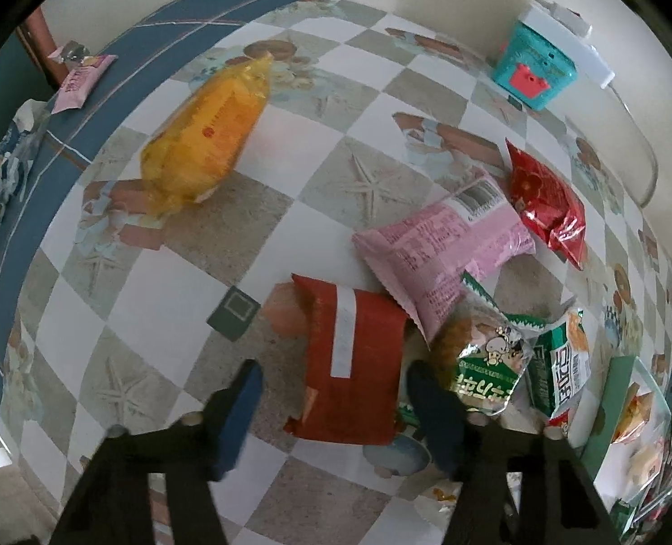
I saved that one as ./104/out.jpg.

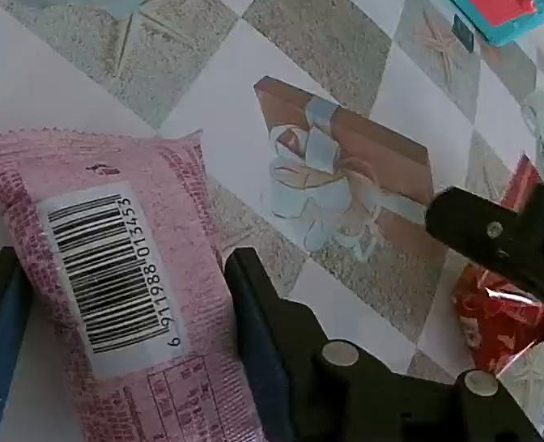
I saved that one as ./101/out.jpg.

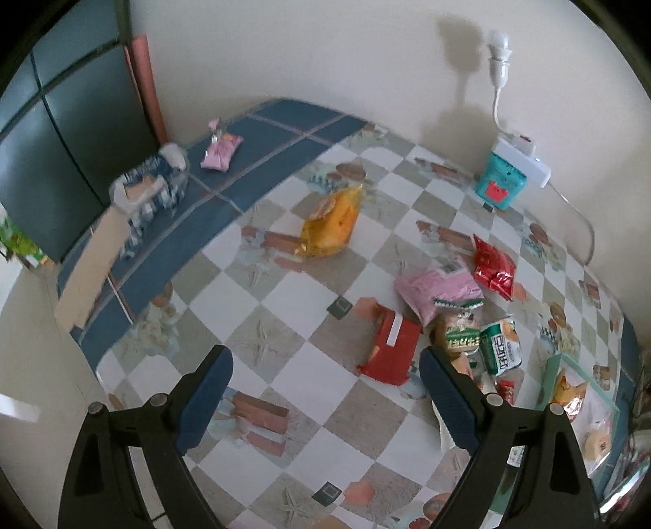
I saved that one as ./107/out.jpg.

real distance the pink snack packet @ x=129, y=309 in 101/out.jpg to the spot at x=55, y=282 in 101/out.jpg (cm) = 1.6
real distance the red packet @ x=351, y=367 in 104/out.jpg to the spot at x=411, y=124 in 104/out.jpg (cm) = 17.2
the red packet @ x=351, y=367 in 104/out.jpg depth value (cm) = 10.9
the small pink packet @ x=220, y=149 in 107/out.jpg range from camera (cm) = 36.1
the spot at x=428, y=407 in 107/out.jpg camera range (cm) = 22.2
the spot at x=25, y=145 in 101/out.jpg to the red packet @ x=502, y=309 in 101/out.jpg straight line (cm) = 18.1
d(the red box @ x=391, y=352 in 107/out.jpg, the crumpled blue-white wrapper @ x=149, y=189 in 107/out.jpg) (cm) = 41.6
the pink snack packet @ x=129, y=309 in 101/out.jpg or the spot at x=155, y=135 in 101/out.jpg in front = pink snack packet @ x=129, y=309 in 101/out.jpg
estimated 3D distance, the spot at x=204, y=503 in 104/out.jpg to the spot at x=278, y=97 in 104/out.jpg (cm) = 22.6
